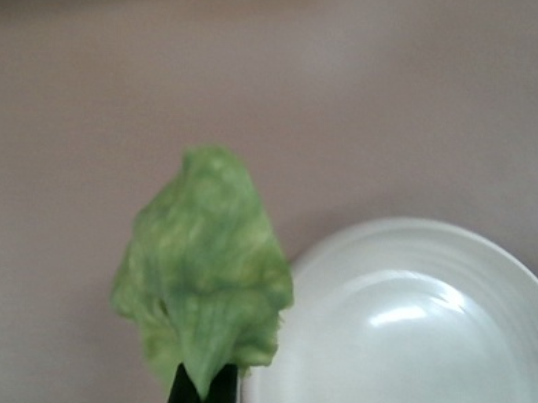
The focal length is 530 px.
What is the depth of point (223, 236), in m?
0.154
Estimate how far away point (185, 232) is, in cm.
15.1
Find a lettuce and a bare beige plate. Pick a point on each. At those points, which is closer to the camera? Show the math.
Lettuce: at (201, 265), depth ≈ 14.8 cm
Bare beige plate: at (442, 368), depth ≈ 32.2 cm
Comparison: 14.8 < 32.2
Closer to the camera: lettuce
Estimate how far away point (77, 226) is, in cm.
34.4
